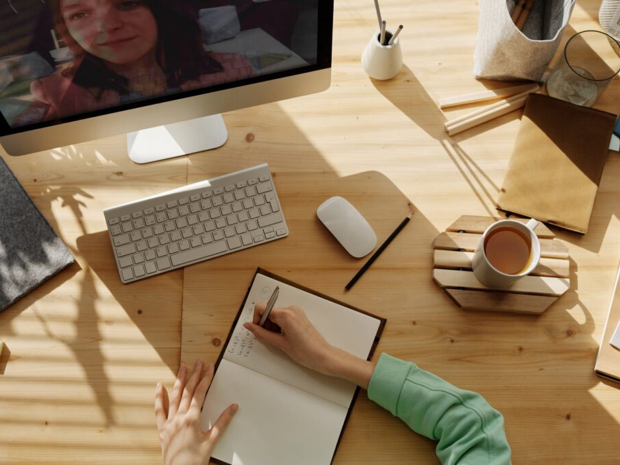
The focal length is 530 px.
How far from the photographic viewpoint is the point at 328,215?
0.89m

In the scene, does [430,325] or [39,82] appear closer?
[39,82]

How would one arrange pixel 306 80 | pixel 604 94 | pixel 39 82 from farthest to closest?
pixel 604 94, pixel 306 80, pixel 39 82

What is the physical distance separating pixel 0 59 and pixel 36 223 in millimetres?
303

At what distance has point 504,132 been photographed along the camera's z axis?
38.3 inches

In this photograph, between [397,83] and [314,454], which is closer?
[314,454]

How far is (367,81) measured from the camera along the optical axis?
1012 millimetres

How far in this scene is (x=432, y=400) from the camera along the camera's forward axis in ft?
2.45

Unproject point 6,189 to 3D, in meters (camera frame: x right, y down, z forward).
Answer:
(-0.52, -0.07, 0.88)

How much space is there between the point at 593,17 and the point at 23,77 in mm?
1043

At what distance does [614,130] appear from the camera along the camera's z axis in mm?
952

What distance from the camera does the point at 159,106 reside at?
2.61ft

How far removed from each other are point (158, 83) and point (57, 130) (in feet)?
0.56

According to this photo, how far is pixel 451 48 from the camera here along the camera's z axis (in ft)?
3.42

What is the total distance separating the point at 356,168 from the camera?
942 millimetres

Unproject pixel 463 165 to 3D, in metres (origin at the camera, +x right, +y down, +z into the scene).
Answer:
(0.27, -0.12, 0.95)

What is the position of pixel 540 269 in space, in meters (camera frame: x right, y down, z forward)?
(0.37, 0.06, 0.86)

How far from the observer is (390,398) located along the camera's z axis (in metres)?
0.76

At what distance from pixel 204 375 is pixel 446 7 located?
844 mm

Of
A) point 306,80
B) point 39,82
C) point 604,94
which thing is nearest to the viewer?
point 39,82

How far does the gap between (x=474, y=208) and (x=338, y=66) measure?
0.38 meters

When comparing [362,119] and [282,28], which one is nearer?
[282,28]

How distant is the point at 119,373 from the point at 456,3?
94 cm
